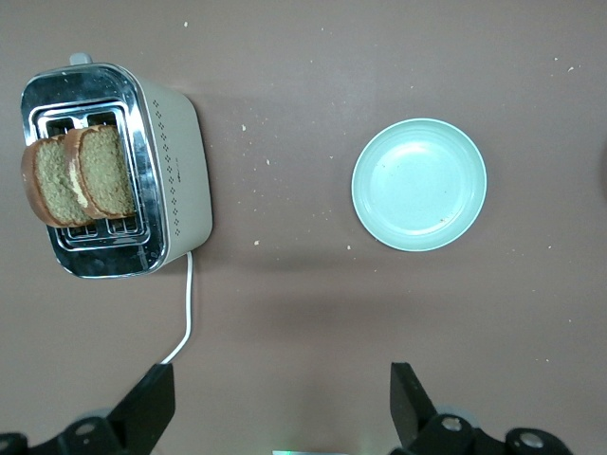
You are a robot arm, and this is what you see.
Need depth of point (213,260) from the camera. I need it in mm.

619 millimetres

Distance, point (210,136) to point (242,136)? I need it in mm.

52 millimetres

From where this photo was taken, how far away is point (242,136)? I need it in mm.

578 millimetres

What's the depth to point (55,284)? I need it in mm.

654 millimetres

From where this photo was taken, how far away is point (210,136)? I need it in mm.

581 millimetres

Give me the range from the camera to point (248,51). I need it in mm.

554 millimetres

